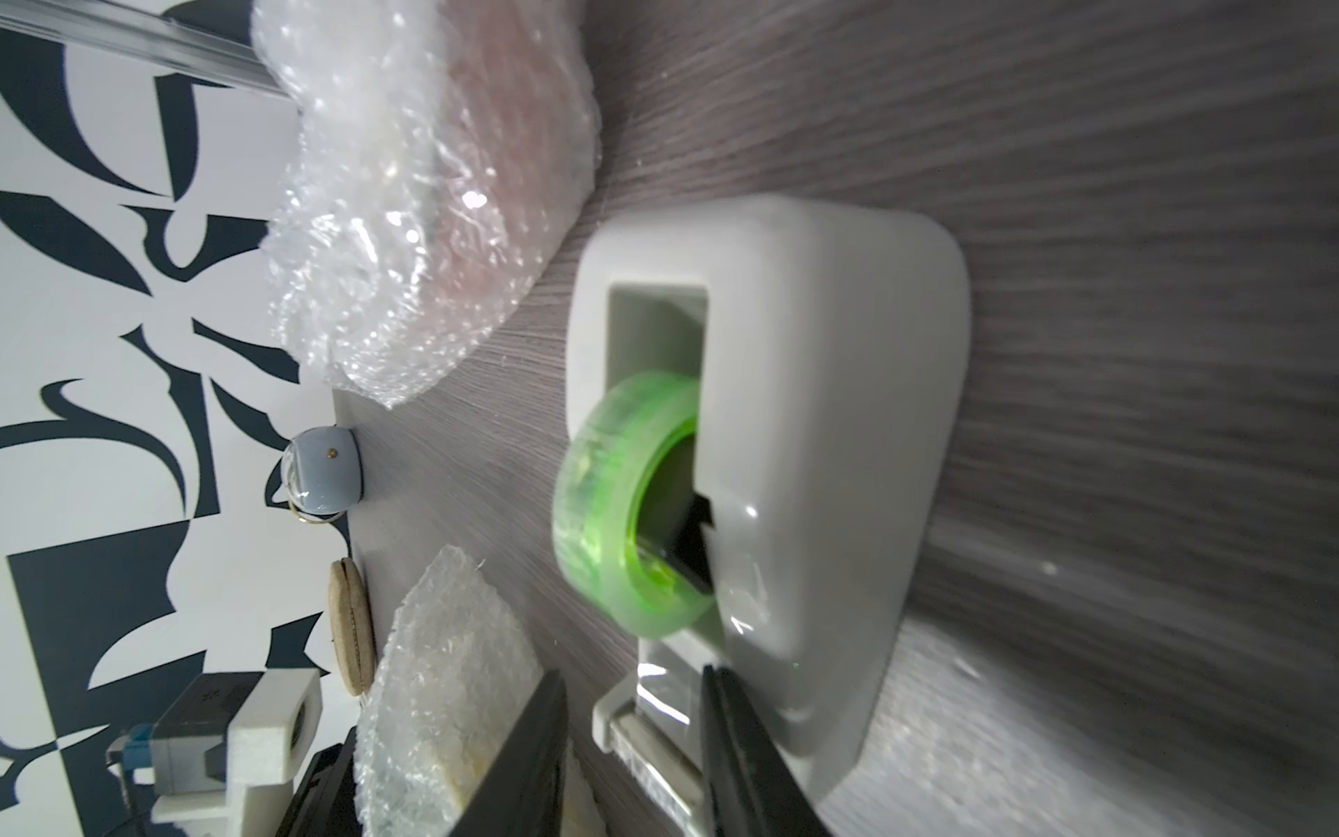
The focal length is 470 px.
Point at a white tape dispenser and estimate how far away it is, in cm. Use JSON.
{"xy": [833, 363], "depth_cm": 6.1}
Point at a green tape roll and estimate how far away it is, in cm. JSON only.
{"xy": [614, 494], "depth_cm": 7.3}
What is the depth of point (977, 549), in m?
0.086
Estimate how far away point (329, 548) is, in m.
0.654
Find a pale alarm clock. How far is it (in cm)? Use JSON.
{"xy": [323, 471], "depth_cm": 47.4}
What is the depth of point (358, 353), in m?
0.149
